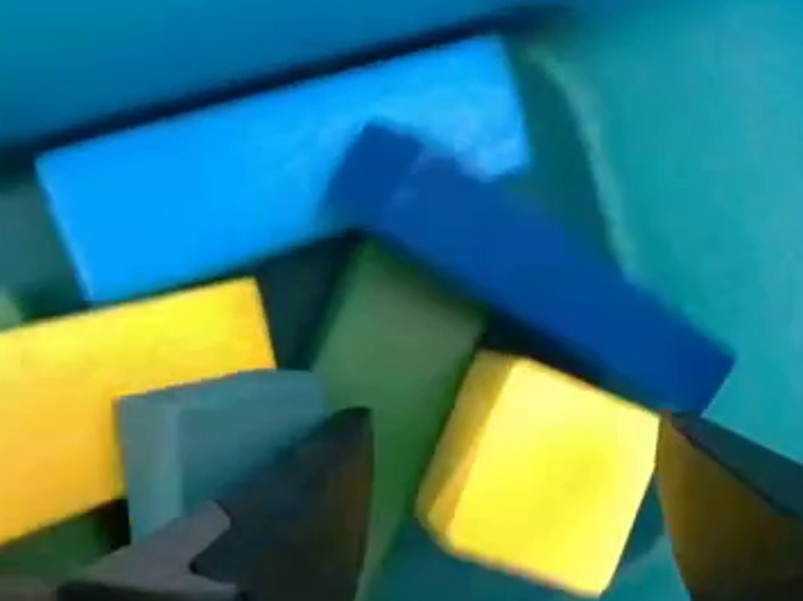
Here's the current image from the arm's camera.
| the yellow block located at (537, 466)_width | 3.5 cm |
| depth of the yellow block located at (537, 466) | 11.7 cm |
